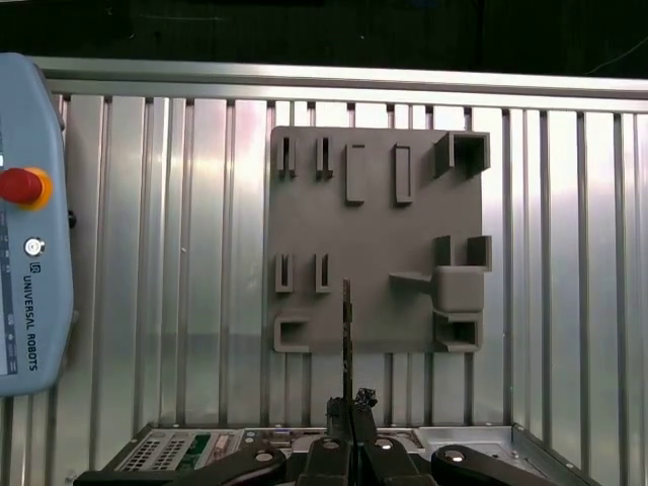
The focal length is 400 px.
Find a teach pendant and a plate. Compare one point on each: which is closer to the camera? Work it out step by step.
Teach pendant: pixel (30, 224), depth ≈ 33.6 cm
Plate: pixel (375, 203), depth ≈ 38.7 cm
Depths: 33.6 < 38.7
Answer: teach pendant
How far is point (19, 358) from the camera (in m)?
0.332
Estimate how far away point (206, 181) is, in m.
0.387
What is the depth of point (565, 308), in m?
0.398
